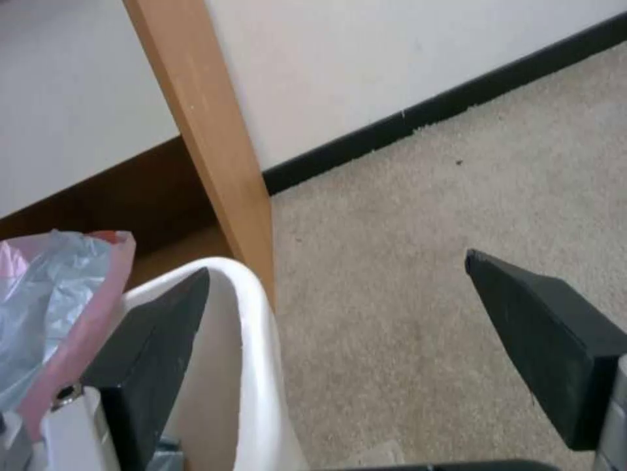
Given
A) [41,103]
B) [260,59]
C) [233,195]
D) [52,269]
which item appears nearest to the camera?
[52,269]

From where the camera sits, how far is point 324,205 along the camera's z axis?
71.7 centimetres

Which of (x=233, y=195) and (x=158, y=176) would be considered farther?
(x=158, y=176)

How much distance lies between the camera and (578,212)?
0.51 meters

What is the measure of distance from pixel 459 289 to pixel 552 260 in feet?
0.47

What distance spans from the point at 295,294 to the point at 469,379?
0.968 feet

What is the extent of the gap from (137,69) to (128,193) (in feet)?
1.51

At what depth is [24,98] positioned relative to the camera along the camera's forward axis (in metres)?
0.34

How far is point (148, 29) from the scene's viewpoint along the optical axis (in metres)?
0.34

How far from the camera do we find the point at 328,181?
0.77 metres

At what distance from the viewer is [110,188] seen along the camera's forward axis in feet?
2.37

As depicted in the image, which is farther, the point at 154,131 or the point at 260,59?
the point at 260,59

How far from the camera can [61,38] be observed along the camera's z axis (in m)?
0.32

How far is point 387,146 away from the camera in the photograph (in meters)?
0.80

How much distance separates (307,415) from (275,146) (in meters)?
0.50

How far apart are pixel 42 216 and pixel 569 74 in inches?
46.95

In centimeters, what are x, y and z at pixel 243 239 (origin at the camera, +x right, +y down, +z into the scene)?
(-11.3, 0.2, 50.6)

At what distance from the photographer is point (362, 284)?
21.46 inches

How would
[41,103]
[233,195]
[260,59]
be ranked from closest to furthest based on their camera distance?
[41,103], [233,195], [260,59]

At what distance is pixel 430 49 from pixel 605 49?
1.554ft

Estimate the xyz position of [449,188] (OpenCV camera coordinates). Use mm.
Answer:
(271, -76, 638)

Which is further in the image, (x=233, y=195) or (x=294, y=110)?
(x=294, y=110)

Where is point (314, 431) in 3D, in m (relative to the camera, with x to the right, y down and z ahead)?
(0.000, 0.188, 0.409)
